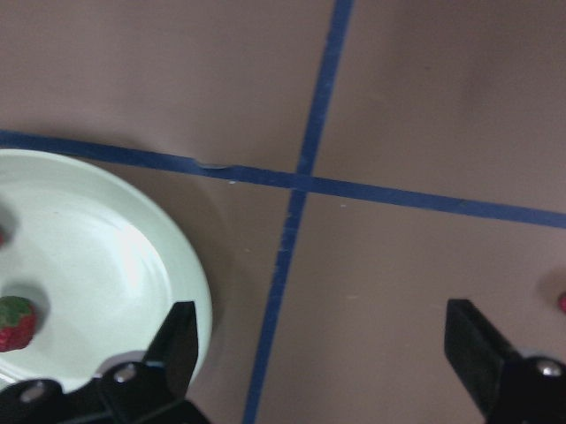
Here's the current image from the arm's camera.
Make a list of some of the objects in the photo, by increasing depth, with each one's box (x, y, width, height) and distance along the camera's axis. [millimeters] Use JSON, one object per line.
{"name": "red strawberry", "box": [0, 296, 36, 56], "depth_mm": 243}
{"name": "white plate", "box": [0, 149, 211, 241], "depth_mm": 252}

